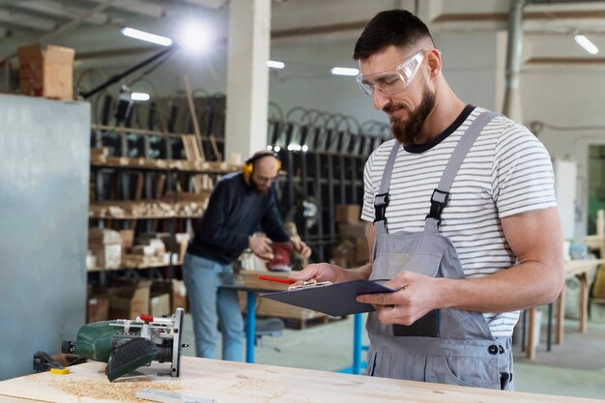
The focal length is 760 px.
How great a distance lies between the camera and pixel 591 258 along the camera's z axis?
7.89m

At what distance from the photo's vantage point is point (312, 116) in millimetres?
12859

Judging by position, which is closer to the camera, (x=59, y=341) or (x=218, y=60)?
(x=59, y=341)

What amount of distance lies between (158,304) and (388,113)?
5407 millimetres

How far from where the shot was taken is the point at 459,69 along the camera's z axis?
1145 cm

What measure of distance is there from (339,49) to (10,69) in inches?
338

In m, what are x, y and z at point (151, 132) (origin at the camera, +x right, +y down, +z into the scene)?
(-1.66, -0.76, 8.41)

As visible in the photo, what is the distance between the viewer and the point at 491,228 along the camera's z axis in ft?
5.69

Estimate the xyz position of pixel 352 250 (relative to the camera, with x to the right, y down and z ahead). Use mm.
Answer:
(622, 616, 9547)

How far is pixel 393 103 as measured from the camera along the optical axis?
1821 mm

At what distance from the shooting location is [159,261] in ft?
22.3

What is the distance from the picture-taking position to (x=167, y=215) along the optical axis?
686 centimetres

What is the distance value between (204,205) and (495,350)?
568 centimetres

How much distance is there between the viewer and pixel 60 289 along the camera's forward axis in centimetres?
448

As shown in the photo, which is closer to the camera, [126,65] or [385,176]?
[385,176]

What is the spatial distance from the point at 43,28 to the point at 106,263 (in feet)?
23.8

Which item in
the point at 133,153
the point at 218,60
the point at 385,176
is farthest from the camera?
the point at 218,60

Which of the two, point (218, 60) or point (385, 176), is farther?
point (218, 60)

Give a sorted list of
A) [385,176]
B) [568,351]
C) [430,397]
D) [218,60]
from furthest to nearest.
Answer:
[218,60] → [568,351] → [385,176] → [430,397]

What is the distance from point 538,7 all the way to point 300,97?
4.90m

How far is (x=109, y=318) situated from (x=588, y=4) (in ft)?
21.2

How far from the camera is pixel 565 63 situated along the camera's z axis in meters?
12.2

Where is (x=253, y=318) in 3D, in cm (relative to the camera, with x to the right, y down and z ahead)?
(-31, 74, 483)
